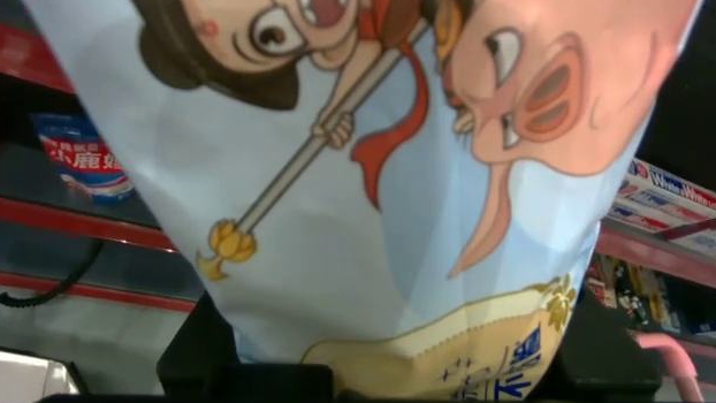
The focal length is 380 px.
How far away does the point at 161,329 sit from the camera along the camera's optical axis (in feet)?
3.278

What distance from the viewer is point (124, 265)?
38.15 inches

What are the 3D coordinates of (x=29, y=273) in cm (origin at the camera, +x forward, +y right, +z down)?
(88.0, -77.9, 17.1)

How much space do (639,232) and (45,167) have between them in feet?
3.164

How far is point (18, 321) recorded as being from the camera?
2.906ft

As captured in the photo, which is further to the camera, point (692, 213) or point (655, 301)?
point (655, 301)

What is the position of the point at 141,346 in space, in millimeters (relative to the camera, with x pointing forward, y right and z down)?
(969, -565, 376)

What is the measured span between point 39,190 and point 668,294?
5.728ft

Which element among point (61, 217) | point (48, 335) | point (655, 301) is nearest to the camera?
point (61, 217)

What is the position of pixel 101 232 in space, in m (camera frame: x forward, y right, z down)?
(0.658, -0.453, 0.054)

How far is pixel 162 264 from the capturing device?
1.005 m

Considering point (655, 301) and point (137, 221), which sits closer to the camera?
point (137, 221)

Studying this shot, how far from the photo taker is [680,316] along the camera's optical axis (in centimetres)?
127.2

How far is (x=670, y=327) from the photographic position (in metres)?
1.203

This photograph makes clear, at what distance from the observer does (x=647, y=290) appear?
1.238 metres

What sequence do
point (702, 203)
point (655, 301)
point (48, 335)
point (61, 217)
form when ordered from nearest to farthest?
point (702, 203) → point (61, 217) → point (48, 335) → point (655, 301)

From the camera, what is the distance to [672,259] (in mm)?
604

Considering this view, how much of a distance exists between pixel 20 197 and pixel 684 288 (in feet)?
6.110

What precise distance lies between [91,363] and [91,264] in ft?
0.793

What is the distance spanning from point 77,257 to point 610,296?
4.803 ft

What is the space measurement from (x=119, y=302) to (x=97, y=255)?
0.448 feet

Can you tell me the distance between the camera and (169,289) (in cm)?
99.1

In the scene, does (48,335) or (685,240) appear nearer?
(685,240)
